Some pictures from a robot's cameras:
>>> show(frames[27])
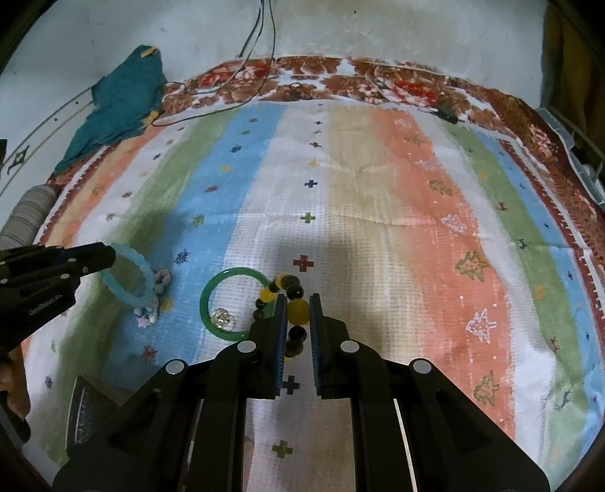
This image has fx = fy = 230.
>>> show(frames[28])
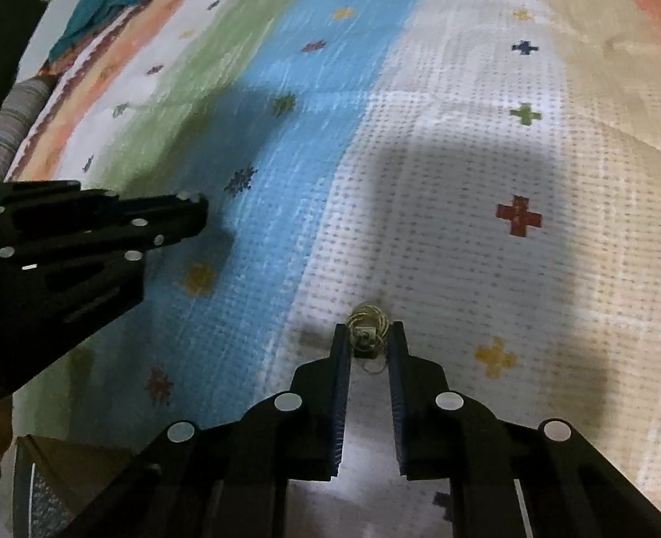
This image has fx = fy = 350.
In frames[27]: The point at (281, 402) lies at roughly 15.1 centimetres from the camera.
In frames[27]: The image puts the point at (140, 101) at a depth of 53.8 centimetres.
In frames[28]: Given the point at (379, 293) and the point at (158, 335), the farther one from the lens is the point at (158, 335).
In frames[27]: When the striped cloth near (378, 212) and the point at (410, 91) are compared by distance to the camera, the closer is the striped cloth near (378, 212).
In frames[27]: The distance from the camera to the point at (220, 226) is 26.4 centimetres.
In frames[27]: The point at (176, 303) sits 20.8 centimetres from the camera.
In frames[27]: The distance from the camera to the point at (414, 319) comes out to 18.5 centimetres.
